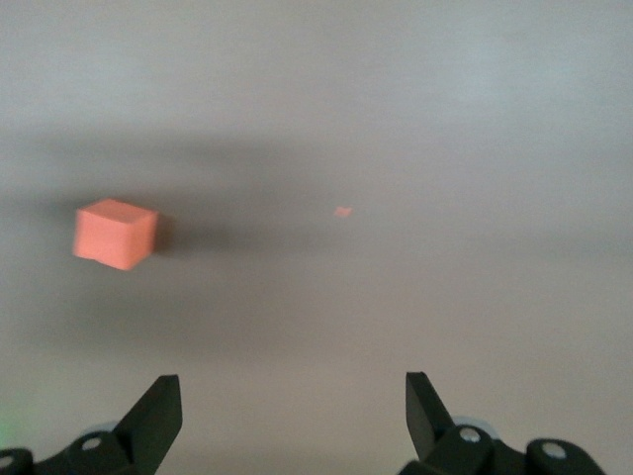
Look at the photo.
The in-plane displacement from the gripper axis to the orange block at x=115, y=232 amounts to 21.1 centimetres to the left and 3.8 centimetres up.
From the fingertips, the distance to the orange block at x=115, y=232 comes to 33.9 centimetres.
